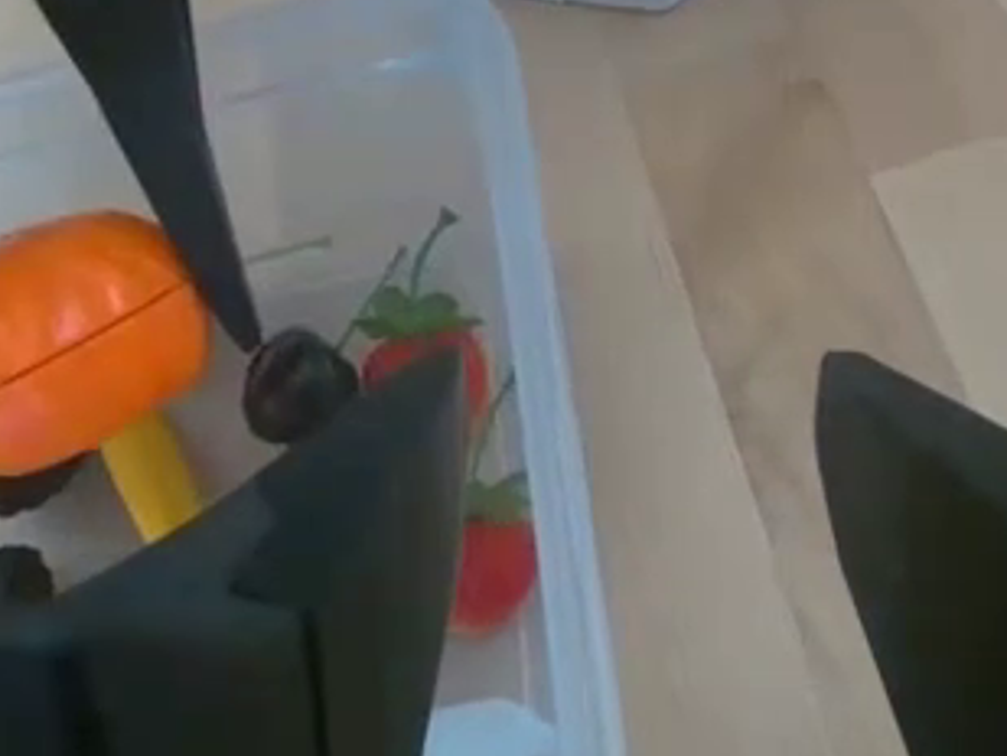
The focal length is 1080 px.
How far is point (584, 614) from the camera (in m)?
0.144
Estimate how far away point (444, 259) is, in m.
0.249
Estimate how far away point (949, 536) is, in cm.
8.0
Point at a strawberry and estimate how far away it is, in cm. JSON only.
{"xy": [493, 581], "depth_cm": 19.9}
